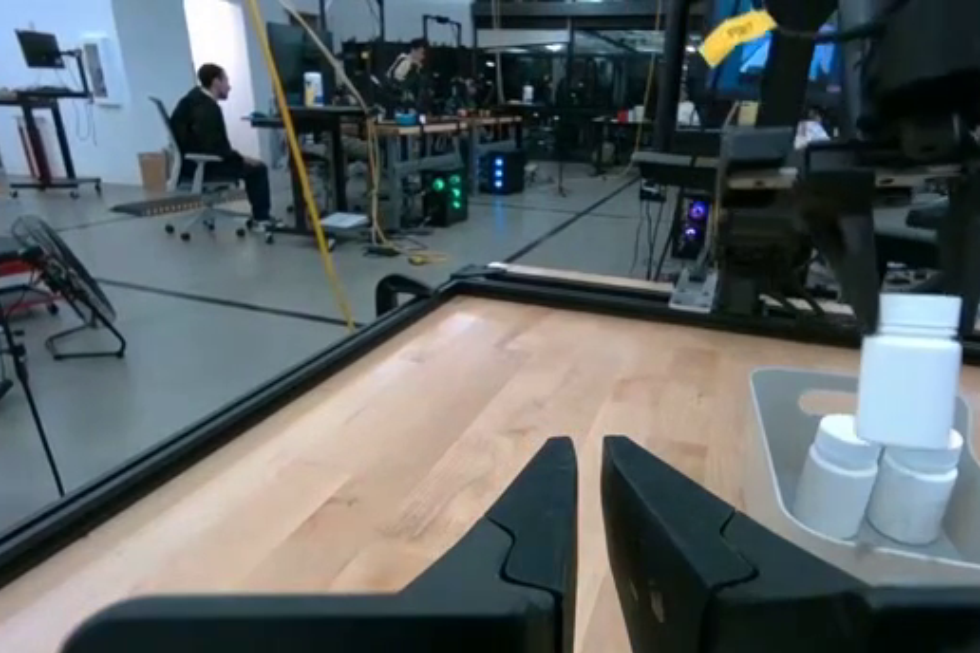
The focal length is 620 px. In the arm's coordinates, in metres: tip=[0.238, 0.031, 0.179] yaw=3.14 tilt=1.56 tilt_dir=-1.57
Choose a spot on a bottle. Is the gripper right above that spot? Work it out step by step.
Bottle: pixel (912, 371)
Spot straight below the gripper: below the picture
Gap right in the picture ≈ 0.167 m
Gap up in the picture ≈ 0.161 m
Picture right, in the arm's axes = (cos(yaw), sin(yaw)) = (cos(3.14), sin(3.14)) = (-1.000, 0.002)
Picture up, in the arm's axes = (-sin(yaw), cos(yaw)) = (-0.002, -1.000)
Move = gap right * picture right + gap up * picture up = 0.167 * (-1.000, 0.002) + 0.161 * (-0.002, -1.000) = (-0.167, -0.161) m
Target = tip + move = (0.238, 0.031) + (-0.167, -0.161) = (0.071, -0.130) m
Distance to move = sqrt((-0.167)^2 + (-0.161)^2) = 0.232 m
Lined up (within 0.02 m)? 0.232 >= 0.02, so no
